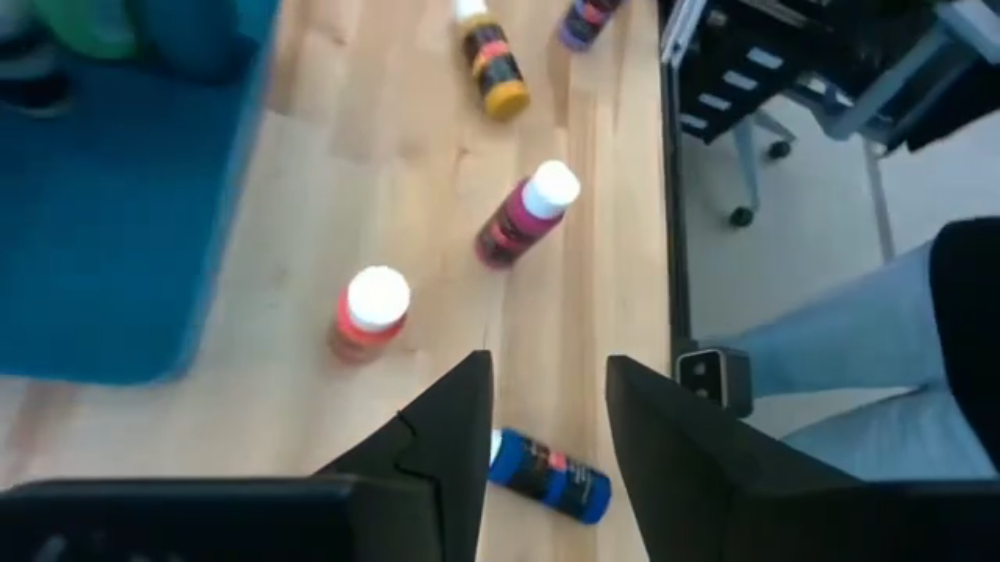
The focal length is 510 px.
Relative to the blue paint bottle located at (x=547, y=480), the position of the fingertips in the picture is higher.
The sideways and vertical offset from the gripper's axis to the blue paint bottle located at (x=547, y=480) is 12 millimeters to the right and 132 millimeters down.
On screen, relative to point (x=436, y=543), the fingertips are higher.
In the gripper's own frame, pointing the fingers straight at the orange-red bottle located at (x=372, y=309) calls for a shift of 62 millimeters to the left and 21 millimeters down.
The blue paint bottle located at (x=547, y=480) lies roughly 178 millimeters from the fingertips.
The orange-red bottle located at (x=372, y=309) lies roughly 108 millimeters from the fingertips.
